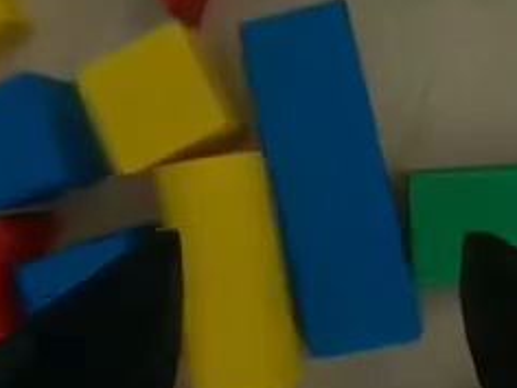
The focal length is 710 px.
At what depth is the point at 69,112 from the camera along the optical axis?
0.193 m

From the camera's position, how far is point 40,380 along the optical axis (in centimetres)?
6.3

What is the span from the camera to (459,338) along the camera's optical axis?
194mm

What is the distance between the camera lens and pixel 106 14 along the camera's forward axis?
8.19 inches

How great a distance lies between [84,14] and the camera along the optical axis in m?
0.209

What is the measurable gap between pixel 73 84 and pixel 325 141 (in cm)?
7.6

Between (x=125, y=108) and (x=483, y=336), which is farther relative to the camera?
(x=125, y=108)

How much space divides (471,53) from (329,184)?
0.177 ft

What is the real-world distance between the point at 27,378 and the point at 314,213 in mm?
127

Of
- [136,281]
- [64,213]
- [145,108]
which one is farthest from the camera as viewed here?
[64,213]

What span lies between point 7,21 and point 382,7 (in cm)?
10.6

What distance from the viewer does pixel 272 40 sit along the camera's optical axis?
0.185m

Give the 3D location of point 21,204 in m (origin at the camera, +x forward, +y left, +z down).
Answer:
(0.193, 0.064, 0.003)

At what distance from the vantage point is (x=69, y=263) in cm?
17.9

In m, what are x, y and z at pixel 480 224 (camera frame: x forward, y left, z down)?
(0.177, -0.055, 0.007)

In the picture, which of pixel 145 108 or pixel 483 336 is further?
pixel 145 108

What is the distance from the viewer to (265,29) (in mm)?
185

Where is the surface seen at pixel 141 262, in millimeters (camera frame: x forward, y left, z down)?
(92, 15, 9)

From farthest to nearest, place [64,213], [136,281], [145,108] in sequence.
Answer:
[64,213] → [145,108] → [136,281]

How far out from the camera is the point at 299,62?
0.184 metres

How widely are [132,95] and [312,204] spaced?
5.4 cm

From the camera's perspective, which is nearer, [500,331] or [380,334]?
[500,331]

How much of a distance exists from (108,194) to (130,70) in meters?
0.048
